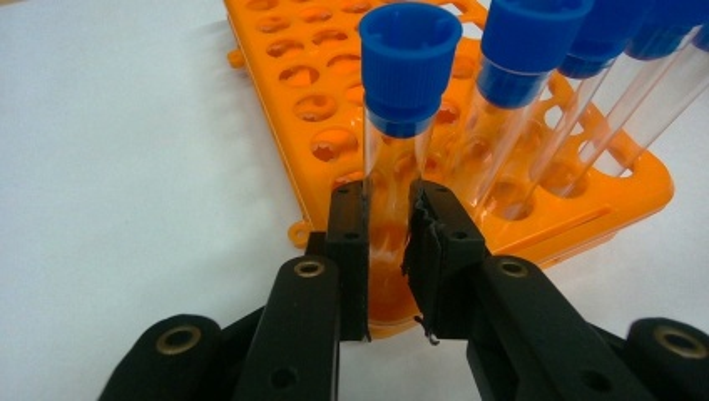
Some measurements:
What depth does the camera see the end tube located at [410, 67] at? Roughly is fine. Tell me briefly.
The end tube located at [410, 67] lies at roughly 5 centimetres from the camera.
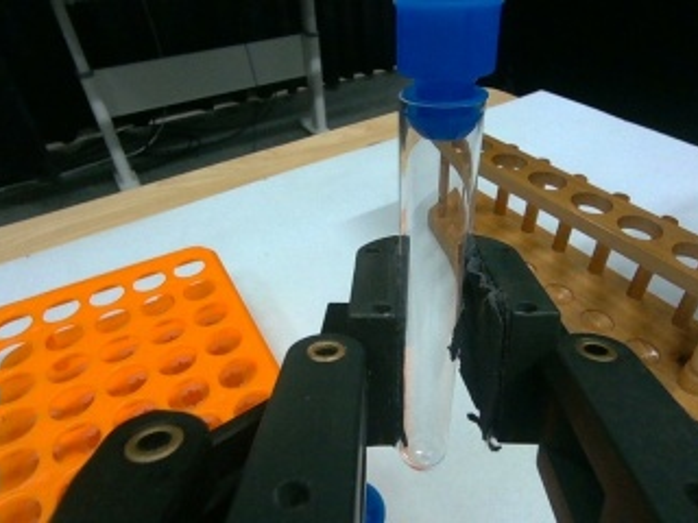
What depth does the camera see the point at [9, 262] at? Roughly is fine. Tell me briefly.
The point at [9, 262] lies at roughly 38 centimetres from the camera.
